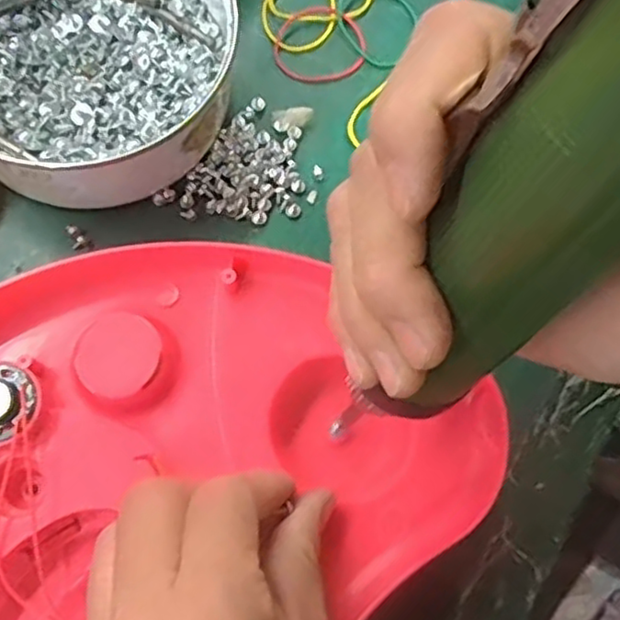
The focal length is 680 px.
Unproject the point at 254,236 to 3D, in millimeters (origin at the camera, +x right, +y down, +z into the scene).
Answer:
(-26, -35, 323)

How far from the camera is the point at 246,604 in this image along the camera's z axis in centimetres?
18.2

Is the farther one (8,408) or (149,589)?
(8,408)

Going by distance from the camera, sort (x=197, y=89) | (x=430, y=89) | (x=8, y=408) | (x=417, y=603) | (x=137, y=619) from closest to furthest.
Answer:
(x=430, y=89) < (x=137, y=619) < (x=8, y=408) < (x=417, y=603) < (x=197, y=89)

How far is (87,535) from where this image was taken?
0.267 meters

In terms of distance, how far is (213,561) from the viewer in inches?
7.40

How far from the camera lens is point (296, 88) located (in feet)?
1.142

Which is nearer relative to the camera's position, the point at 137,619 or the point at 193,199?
the point at 137,619

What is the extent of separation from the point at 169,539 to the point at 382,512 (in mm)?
89

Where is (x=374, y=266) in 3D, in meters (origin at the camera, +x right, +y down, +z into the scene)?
(0.015, -0.010, 0.159)

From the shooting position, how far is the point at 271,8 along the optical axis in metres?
0.355

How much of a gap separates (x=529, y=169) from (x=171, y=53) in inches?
9.38

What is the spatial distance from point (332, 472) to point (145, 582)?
0.307 ft

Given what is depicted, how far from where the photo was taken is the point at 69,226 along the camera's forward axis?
12.24 inches

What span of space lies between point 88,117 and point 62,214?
0.048 metres

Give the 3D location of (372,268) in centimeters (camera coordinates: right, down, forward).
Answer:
(1.5, -1.0, 15.9)

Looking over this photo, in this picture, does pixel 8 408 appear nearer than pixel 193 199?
Yes

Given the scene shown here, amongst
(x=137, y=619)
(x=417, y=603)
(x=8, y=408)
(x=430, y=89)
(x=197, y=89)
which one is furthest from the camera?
(x=197, y=89)

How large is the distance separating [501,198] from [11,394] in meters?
0.190

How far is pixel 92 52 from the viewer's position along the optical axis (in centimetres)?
32.8

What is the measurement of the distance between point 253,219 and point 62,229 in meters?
0.089

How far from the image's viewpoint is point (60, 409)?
10.34 inches

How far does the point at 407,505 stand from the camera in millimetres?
258
